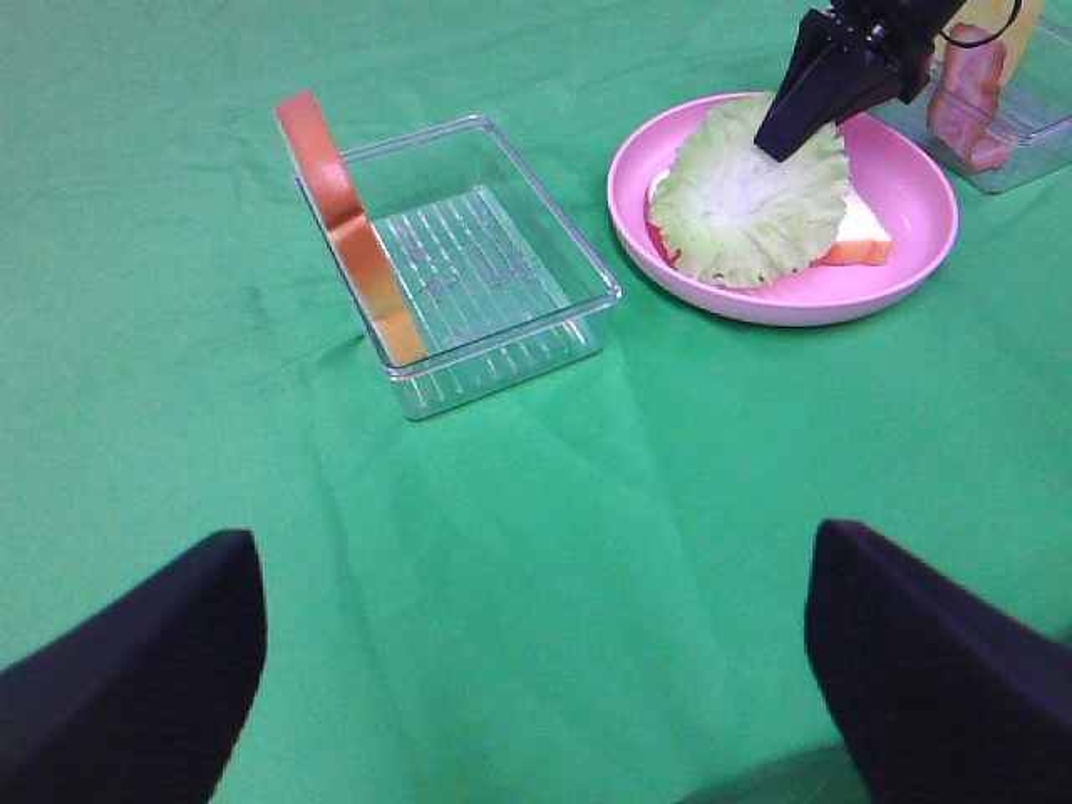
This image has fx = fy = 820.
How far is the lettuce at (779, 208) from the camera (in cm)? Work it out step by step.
Physical size ≈ 10.4 cm
Endpoints: (678, 157), (834, 237)
Size in the image = sqrt((834 - 678)^2 + (237 - 157)^2) = 175 px
Depth = focal length * physical size / size in the image = 820 * 10.4 / 175 = 48.7 cm
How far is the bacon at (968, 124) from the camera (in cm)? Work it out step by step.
Physical size ≈ 7.8 cm
Endpoints: (965, 49), (971, 166)
Size in the image = sqrt((971 - 965)^2 + (166 - 49)^2) = 117 px
Depth = focal length * physical size / size in the image = 820 * 7.8 / 117 = 54.7 cm
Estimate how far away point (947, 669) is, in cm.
8.6
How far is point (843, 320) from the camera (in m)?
0.473
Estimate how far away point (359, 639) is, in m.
0.369
